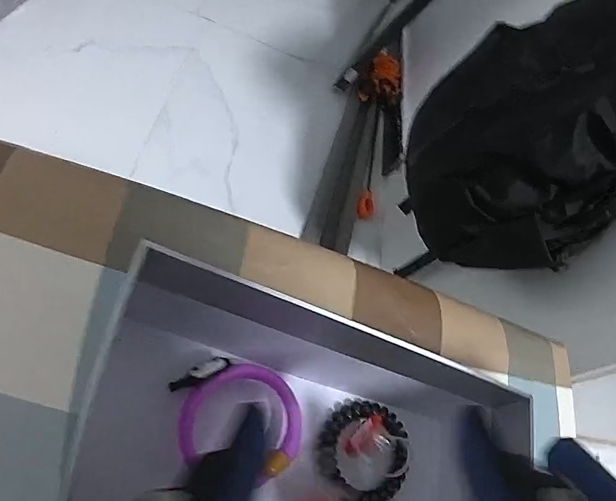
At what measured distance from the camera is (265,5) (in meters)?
1.059

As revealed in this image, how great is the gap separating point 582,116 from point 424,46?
832 millimetres

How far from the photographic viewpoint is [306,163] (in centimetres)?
87.6

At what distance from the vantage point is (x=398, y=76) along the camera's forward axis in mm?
1052

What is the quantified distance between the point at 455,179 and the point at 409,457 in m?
0.329

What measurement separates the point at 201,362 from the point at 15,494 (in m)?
0.095

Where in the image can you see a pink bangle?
[217,392]

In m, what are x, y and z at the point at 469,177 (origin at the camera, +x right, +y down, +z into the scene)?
(0.167, -0.080, 0.437)

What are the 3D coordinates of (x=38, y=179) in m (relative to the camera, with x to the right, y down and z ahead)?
(-0.124, -0.036, 0.174)

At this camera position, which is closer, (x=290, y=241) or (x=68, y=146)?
(x=290, y=241)

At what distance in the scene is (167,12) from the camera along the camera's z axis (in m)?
0.874

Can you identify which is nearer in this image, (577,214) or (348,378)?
(348,378)

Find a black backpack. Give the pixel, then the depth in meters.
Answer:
[592,123], 0.315 meters

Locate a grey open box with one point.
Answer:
[289, 306]

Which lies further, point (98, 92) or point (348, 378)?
point (98, 92)

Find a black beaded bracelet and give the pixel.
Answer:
(334, 456)

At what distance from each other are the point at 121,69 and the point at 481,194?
69.4 cm

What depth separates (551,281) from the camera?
0.474m

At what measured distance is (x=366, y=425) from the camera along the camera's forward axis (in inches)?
7.28

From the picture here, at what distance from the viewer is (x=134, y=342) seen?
16.4cm

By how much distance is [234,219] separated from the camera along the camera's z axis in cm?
21.9
